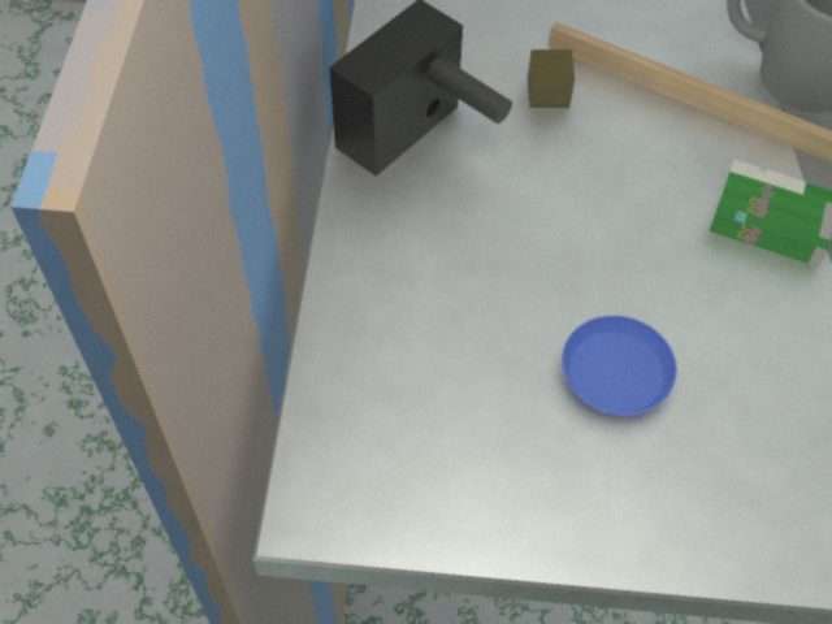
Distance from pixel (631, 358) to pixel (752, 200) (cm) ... 15
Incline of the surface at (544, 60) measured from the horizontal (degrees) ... 0
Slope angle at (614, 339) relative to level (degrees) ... 0
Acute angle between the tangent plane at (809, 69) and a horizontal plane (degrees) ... 87
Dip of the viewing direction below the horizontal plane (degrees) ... 57
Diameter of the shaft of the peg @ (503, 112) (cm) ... 2
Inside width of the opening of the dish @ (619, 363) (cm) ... 7
